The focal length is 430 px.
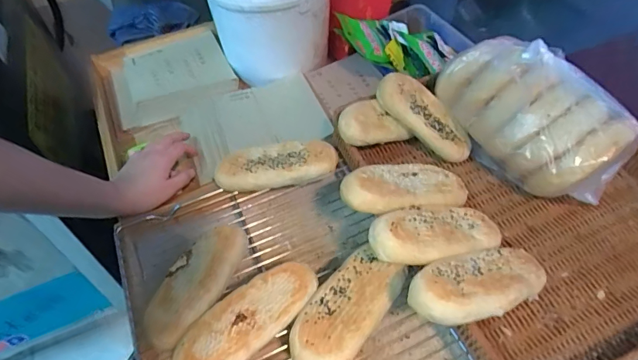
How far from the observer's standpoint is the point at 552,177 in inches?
17.75

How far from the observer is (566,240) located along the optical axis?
0.481m

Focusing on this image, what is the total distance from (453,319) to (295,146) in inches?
11.69

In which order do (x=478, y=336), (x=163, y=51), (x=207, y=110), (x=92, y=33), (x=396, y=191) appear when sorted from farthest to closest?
(x=92, y=33)
(x=163, y=51)
(x=207, y=110)
(x=396, y=191)
(x=478, y=336)

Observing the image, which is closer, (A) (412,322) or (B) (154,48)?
(A) (412,322)

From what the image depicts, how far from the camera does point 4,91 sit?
39.56 inches

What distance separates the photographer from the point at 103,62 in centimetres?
82.2

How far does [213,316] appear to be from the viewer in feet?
1.392

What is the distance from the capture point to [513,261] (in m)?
0.423

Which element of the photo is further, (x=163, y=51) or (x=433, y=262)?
(x=163, y=51)

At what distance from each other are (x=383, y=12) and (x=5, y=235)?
898mm

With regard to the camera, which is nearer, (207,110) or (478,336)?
(478,336)

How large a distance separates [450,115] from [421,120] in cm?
4.4

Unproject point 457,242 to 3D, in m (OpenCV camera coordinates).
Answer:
(0.137, 0.062, 0.428)

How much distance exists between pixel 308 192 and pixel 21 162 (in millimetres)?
331

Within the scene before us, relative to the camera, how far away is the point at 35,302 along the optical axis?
1113 mm

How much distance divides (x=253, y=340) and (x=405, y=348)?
0.171 metres

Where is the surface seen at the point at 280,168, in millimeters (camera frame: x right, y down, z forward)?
(-49, -14, 548)

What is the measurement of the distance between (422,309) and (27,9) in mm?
1738

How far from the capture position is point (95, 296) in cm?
117.2

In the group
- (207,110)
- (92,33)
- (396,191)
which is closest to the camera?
(396,191)

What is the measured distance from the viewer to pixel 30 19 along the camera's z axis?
1.516 m

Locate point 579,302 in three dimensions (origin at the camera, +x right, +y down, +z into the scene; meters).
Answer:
(0.266, 0.125, 0.439)
